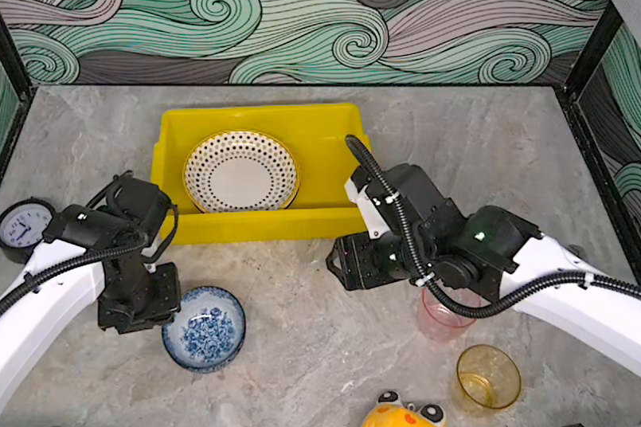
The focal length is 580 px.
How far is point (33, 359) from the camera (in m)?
0.488
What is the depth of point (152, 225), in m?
0.674
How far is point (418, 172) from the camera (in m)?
0.602
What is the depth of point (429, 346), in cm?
88.2
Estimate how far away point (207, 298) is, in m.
0.844
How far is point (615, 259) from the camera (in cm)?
97.9
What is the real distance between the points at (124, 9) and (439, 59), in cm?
65.6
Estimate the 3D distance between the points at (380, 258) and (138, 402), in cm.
42.6
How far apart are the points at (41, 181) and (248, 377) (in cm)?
53.1
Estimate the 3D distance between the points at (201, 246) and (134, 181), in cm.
35.0
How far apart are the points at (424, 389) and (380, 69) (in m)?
0.653
